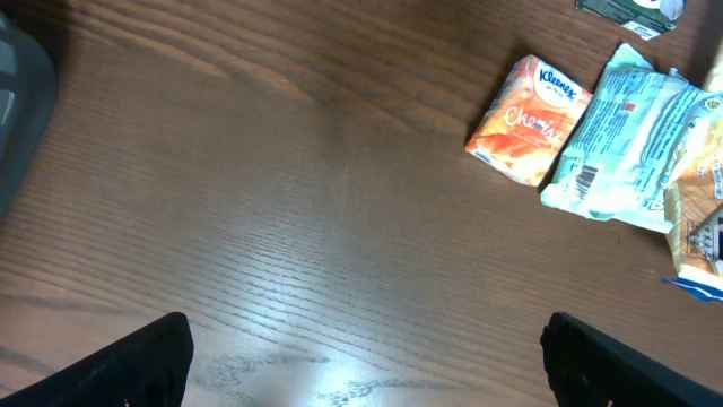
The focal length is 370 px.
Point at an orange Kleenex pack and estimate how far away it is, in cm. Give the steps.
Position in the image: (540, 103)
Endpoints: (499, 169), (559, 72)
Size in pixels = √((559 − 499)² + (169 − 72)²) = 114 px
Real size ≈ 7.4 cm
Depth = focal length × real size / size in pixels = 370 × 7.4 / 114 = 24.0 cm
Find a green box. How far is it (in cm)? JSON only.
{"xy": [649, 17], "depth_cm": 24.8}
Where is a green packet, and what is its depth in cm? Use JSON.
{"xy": [649, 113], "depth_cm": 24.1}
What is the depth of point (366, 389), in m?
0.283
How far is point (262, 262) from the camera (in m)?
0.267
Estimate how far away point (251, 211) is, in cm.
26.3
